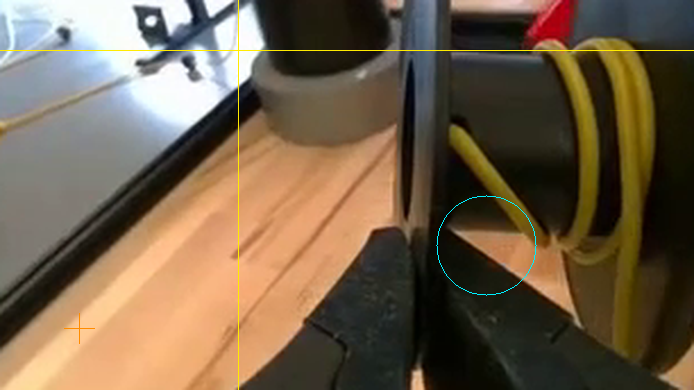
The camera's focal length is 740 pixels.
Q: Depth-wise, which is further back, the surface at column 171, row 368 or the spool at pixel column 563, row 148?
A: surface at column 171, row 368
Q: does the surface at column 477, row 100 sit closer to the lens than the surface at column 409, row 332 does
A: No.
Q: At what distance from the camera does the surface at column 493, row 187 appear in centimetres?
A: 11.4
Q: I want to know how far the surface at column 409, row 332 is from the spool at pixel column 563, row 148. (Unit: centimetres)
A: 5.9
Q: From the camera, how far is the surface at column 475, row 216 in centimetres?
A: 12.1
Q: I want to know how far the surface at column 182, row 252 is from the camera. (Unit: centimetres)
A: 50.6
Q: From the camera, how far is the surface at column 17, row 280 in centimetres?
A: 48.7
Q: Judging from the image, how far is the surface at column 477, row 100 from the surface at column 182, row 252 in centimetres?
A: 41.3
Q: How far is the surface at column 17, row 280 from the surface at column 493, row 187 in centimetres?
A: 44.8
